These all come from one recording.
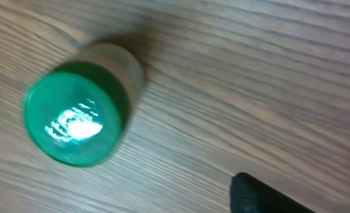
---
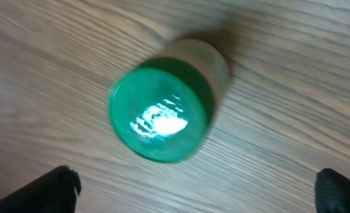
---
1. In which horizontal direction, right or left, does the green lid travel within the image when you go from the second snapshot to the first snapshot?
left
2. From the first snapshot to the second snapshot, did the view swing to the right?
no
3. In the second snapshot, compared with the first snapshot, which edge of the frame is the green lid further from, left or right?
left
